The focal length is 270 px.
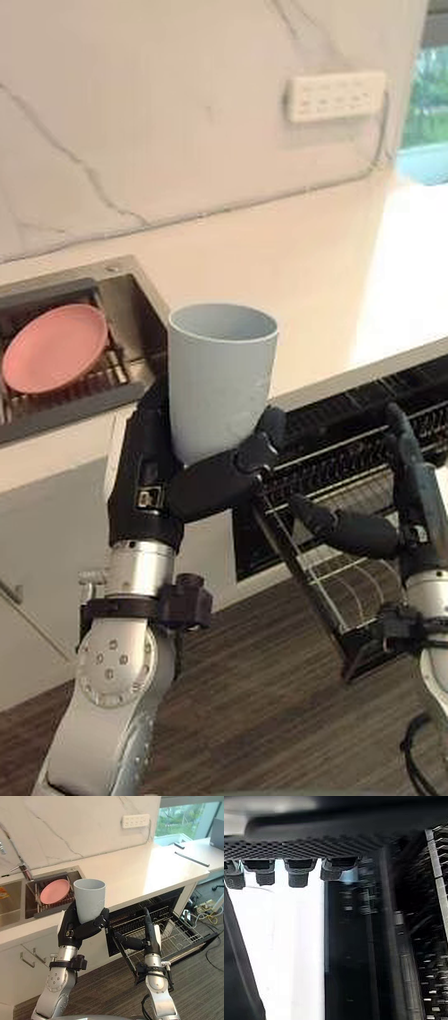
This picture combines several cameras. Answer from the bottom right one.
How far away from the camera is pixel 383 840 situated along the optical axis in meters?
0.08

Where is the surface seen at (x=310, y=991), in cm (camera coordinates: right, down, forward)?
(-2.8, 9.4, 29.8)

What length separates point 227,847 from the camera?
75 millimetres

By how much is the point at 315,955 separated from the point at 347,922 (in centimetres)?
9.4

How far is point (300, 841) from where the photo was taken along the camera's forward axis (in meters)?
0.08

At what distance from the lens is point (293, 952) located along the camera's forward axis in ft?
1.05

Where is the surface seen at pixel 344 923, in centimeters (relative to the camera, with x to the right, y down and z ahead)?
(1.0, 2.2, 39.6)

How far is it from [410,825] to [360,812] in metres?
0.01

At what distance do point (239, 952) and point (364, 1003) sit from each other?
1.023 ft

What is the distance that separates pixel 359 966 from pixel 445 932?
166 mm

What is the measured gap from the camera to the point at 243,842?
0.07m

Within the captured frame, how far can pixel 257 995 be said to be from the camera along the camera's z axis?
0.214ft

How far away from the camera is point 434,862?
1.746ft

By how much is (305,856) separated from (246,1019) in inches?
2.16

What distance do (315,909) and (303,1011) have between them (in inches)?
5.16

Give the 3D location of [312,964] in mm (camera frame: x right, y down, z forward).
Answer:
(-27, 66, 316)

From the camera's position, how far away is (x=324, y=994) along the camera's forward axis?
0.33 metres

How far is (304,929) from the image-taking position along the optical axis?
0.34 metres
